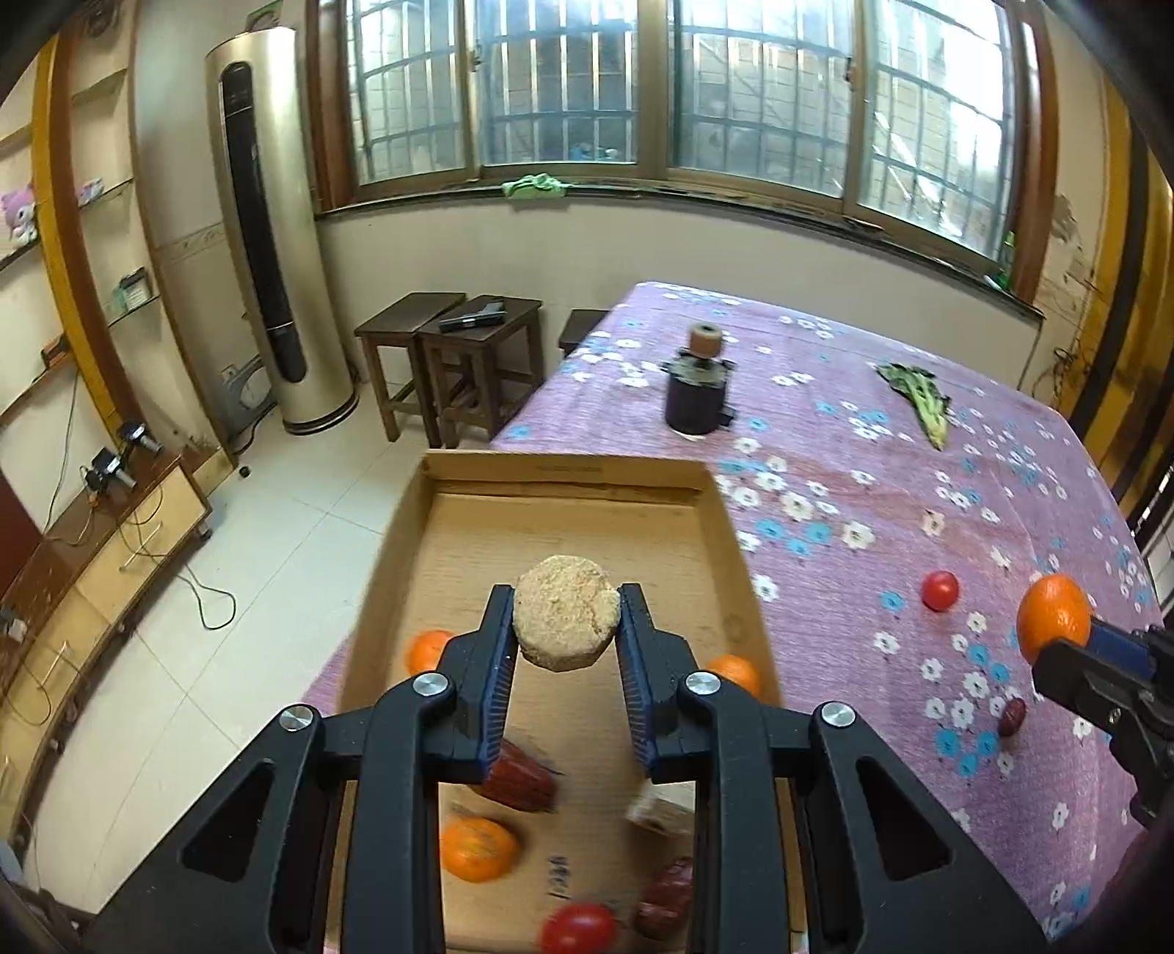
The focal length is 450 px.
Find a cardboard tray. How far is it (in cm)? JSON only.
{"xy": [566, 470], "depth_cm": 31.2}
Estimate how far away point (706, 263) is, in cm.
119.4
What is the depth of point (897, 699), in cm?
20.2
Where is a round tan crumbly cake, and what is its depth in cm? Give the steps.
Location: (566, 613)
Opposite edges: (566, 555), (566, 672)
Apparent size = 672 - 555 = 117 px
Real size ≈ 2.9 cm
Distance from the camera = focal length × real size / apparent size = 450 × 2.9 / 117 = 11.2 cm
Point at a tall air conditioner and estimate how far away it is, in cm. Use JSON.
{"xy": [272, 243], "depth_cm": 121.8}
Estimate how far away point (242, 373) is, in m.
1.624
